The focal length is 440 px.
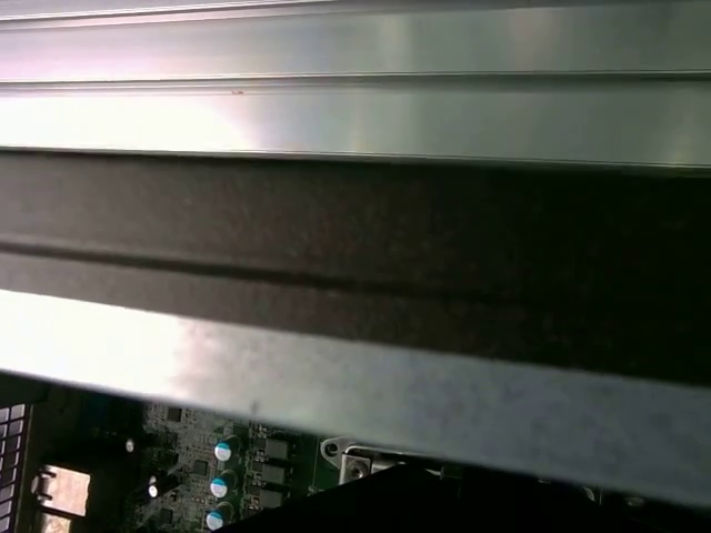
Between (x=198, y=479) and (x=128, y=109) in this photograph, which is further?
(x=128, y=109)

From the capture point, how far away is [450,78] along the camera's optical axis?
0.201m

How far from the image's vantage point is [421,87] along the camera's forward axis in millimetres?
204

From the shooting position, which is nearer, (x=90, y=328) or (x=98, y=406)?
(x=90, y=328)

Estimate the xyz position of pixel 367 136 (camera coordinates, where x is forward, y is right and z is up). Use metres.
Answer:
(0.210, 0.007, 0.066)

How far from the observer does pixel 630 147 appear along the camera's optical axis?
7.12 inches

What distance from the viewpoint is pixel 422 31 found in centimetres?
20.5

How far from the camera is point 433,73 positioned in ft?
0.667

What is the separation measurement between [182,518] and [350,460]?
0.084 m

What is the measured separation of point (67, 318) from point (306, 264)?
0.021 meters

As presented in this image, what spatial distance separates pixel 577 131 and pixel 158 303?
0.652 ft

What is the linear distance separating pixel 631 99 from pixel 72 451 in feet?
0.916

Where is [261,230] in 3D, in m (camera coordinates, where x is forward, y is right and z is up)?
(0.031, -0.006, 0.003)

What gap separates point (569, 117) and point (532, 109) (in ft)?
0.051

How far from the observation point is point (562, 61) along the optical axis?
18.9cm

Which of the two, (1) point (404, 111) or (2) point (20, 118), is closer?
(1) point (404, 111)

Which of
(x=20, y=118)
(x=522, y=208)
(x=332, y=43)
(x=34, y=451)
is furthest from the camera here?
(x=20, y=118)

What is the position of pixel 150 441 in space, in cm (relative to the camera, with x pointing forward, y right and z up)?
(19.8, -9.2, -7.5)

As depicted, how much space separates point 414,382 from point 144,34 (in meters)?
0.283

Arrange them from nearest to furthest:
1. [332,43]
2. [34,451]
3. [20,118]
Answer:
[34,451], [332,43], [20,118]

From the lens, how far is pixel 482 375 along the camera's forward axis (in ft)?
0.092

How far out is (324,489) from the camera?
0.179m

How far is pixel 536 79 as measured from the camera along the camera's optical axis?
19.2 centimetres
